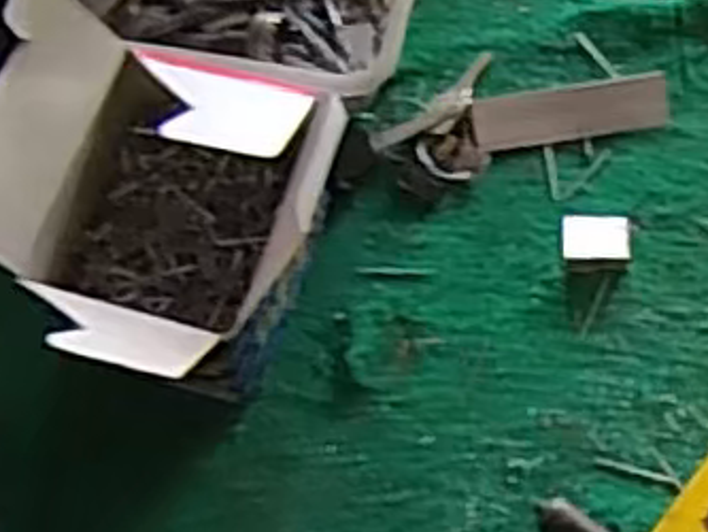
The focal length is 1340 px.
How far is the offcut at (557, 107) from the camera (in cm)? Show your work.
Edge pixels: (471, 127), (668, 97)
Physical size ≈ 9.7 cm
Apparent size = √((668 - 471)² + (127 - 97)²) = 199 px
Distance = focal length × physical size / apparent size = 1340 × 9.7 / 199 = 65.3 cm
